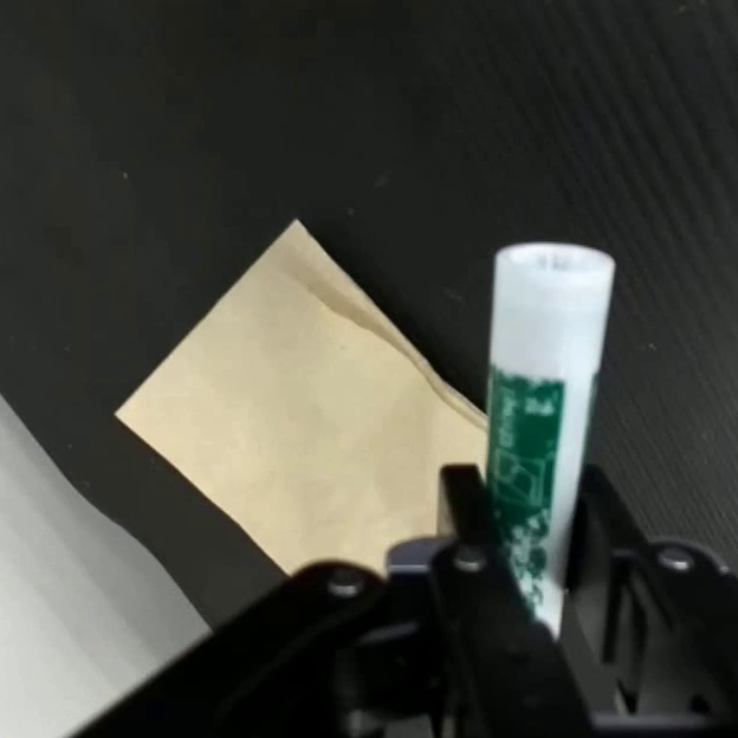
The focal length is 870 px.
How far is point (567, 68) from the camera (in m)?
0.250
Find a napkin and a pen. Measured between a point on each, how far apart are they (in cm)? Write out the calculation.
Napkin: pixel (308, 415), depth ≈ 31.4 cm
Pen: pixel (537, 342), depth ≈ 13.2 cm
Offset in the image plane ≈ 4.7 cm
Depth offset = 31.4 - 13.2 = 18.2 cm
Straight-line distance = √(offset in the image plane² + depth offset²) = √(4.7² + 18.2²) = 18.8 cm
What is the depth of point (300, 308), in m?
0.298
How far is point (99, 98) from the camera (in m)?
0.287
